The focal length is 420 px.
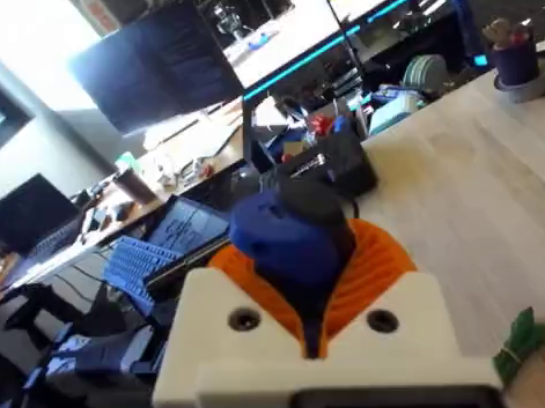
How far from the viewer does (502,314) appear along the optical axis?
19.22 inches

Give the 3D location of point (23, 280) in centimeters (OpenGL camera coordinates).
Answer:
(-104.8, -32.3, -187.0)

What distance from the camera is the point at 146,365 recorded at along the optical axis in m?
0.46

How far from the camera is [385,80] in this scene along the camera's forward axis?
237.3 cm

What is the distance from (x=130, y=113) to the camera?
179.3 centimetres

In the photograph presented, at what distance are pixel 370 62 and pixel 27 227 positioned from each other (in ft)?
6.40

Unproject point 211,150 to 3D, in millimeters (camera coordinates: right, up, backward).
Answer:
(-254, 223, -1789)

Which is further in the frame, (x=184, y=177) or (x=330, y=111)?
(x=184, y=177)

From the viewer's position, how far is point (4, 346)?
233.9 cm

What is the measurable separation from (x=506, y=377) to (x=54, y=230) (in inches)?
82.33

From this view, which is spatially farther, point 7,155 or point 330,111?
point 7,155

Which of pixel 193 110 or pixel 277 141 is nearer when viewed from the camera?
pixel 193 110

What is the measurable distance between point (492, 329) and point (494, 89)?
0.54 meters

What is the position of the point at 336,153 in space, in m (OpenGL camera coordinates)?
(0.132, 0.106, -0.869)

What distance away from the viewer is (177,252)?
40.46 inches

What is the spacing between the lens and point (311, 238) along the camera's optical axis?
0.516 ft

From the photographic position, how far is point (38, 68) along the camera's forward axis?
3.37 m

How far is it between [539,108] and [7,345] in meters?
2.65

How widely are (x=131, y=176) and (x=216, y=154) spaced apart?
0.35 metres

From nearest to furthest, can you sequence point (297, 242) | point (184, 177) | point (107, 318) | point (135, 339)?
point (297, 242) < point (135, 339) < point (184, 177) < point (107, 318)

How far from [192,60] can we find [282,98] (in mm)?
1790

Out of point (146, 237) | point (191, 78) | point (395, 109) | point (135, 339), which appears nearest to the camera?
point (135, 339)

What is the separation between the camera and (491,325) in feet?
1.60
